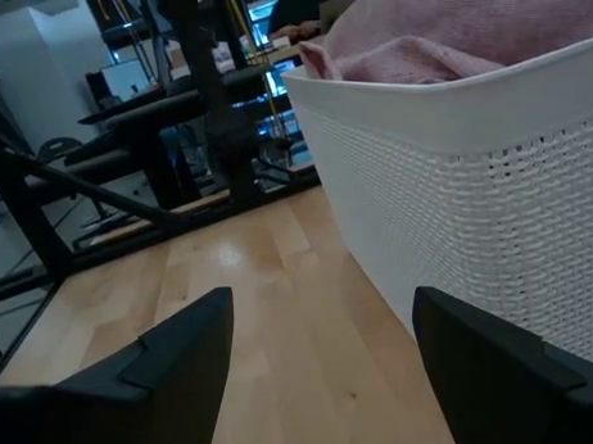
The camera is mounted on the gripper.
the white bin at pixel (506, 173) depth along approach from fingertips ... 7 centimetres
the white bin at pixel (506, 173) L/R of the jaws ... Right
